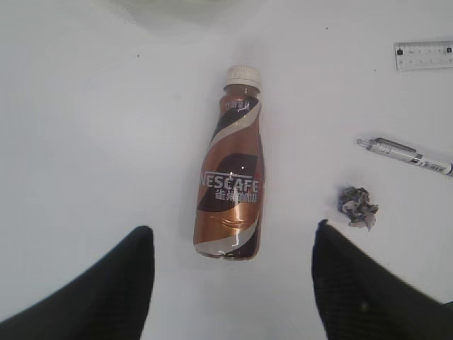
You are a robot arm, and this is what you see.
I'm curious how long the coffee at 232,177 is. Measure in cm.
16.2 cm
